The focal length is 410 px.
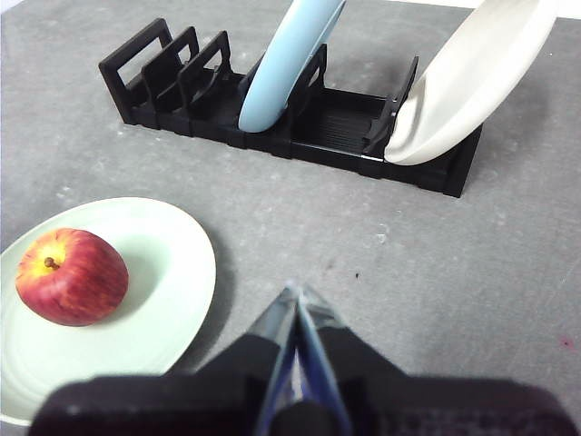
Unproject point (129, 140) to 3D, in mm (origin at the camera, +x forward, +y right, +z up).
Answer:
(482, -198, 90)

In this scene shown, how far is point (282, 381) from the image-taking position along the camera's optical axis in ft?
0.320

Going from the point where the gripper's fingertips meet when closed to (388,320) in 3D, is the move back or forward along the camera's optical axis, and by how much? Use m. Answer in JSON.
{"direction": "forward", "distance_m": 0.184}

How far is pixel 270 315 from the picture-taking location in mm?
106

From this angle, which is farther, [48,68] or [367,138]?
[48,68]

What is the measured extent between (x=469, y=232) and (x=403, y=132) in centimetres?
11.9

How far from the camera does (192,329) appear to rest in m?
0.302

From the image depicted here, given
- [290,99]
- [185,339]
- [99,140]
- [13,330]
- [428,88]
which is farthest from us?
[99,140]

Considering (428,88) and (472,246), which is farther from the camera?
(428,88)

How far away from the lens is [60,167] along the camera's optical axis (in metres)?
0.460

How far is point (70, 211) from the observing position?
383 millimetres

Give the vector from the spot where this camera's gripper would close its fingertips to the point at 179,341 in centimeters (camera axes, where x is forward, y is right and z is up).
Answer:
(17.0, -8.8, -6.7)

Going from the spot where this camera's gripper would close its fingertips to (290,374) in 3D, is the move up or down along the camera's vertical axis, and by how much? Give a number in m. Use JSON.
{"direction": "down", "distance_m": 0.019}

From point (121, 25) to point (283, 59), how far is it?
0.497 metres

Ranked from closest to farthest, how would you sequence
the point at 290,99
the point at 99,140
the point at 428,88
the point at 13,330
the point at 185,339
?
1. the point at 185,339
2. the point at 13,330
3. the point at 290,99
4. the point at 428,88
5. the point at 99,140

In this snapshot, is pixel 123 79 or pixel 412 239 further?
pixel 123 79

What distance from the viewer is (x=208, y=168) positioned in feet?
1.455

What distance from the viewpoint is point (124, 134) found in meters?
0.491

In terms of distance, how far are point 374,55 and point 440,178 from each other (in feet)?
0.856

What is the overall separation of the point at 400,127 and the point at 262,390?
0.394m

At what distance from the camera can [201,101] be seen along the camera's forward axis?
1.578 ft

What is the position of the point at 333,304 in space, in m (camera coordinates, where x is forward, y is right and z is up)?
(0.330, 0.029, -0.071)

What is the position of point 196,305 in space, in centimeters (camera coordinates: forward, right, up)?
(32.6, -8.1, -7.1)

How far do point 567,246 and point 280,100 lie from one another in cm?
27.8

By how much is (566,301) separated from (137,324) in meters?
0.335

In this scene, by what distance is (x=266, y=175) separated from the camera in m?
0.430

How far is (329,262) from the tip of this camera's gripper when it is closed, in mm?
225
